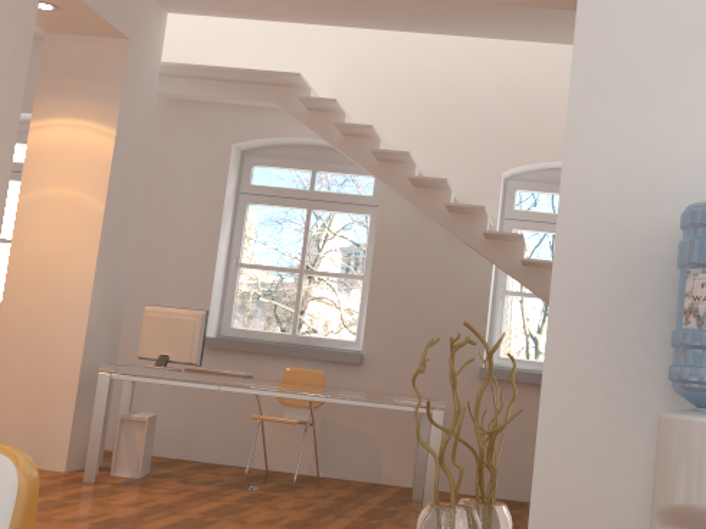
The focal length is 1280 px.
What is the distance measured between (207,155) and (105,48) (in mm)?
1978

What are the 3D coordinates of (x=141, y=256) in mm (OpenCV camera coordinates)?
(-1766, -73, 10826)

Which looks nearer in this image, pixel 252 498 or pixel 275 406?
pixel 252 498

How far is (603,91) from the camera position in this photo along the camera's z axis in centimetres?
395

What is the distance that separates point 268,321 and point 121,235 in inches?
144

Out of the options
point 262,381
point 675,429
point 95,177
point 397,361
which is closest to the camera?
point 675,429

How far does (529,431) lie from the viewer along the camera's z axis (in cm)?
1019

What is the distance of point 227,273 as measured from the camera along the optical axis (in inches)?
435

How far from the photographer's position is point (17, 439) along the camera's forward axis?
883 cm

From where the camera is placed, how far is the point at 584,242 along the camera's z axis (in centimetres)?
391

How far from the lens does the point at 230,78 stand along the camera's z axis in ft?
32.8

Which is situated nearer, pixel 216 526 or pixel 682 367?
pixel 682 367

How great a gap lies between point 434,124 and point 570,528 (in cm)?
696

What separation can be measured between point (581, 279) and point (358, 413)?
21.8ft

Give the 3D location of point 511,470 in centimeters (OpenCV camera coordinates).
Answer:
(125, 162, 1018)

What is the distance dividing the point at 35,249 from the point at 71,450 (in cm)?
139

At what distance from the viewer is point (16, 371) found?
8.88 meters

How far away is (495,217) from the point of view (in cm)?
1038

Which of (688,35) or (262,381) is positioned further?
(262,381)

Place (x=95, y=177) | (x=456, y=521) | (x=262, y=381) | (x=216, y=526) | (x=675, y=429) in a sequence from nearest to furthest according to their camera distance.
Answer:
(x=675, y=429)
(x=456, y=521)
(x=216, y=526)
(x=262, y=381)
(x=95, y=177)

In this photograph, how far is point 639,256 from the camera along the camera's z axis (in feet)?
12.7

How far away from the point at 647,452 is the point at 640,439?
0.14 ft

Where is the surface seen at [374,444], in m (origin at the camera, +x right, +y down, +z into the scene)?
(0.18, 1.44, 10.37)
